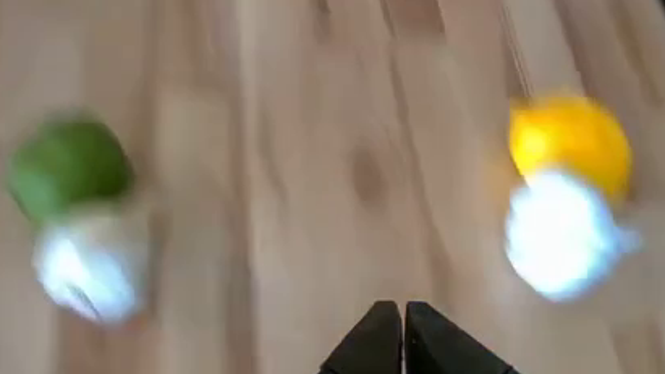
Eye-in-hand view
width of the garlic bulb seen at [568, 243]?
Options: 0.091 m | 0.039 m | 0.025 m | 0.060 m
=> 0.060 m
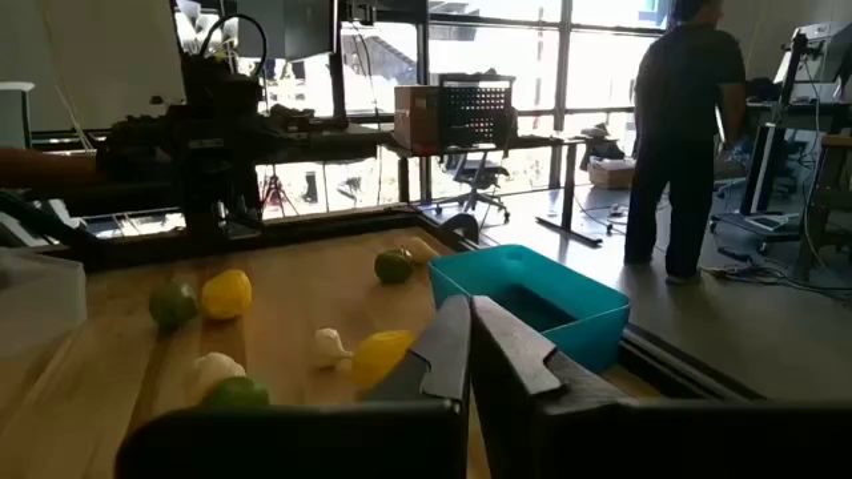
width of the lemon seen at [226, 292]?
Options: 0.052 m | 0.032 m
=> 0.052 m
